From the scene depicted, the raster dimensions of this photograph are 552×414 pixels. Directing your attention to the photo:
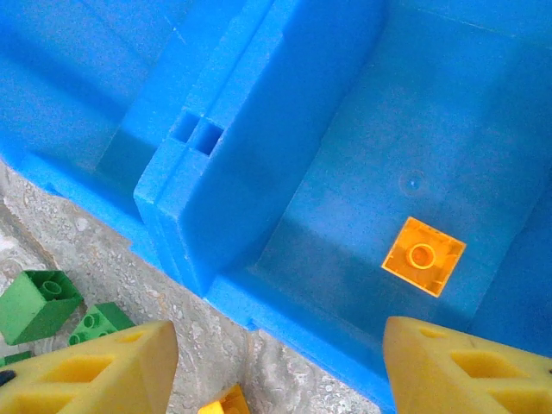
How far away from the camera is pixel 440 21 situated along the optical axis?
21.6 centimetres

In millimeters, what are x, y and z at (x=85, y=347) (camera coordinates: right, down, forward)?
(-42, 31, 74)

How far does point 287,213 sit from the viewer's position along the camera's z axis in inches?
8.70

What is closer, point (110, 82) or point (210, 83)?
point (210, 83)

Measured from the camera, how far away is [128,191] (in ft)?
0.829

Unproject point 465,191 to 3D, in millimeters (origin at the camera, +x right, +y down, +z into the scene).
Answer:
(111, -9, 197)

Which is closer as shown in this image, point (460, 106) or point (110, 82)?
point (460, 106)

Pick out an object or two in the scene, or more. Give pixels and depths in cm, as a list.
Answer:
- bright blue three-compartment plastic tray (216, 198): 13.4 cm
- small square orange brick (423, 256): 17.9 cm

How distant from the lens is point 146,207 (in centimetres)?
12.6

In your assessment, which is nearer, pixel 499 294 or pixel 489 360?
pixel 489 360

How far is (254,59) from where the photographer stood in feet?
0.400

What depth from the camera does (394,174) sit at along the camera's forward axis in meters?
0.209

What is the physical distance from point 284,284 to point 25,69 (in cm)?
19.7

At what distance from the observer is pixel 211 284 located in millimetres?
168

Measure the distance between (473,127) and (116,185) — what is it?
249mm

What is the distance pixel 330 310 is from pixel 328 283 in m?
0.016

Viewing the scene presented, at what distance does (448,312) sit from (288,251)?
9.8cm

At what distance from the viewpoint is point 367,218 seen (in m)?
0.208
